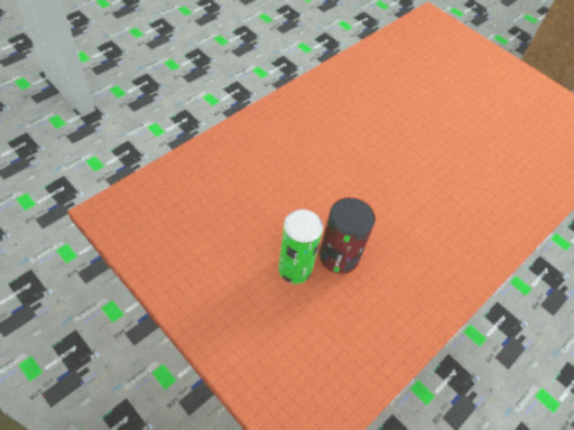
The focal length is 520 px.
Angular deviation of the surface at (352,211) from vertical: 90°
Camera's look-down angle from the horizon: 56°
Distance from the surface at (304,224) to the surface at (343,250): 9 cm
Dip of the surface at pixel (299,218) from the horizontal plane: 0°
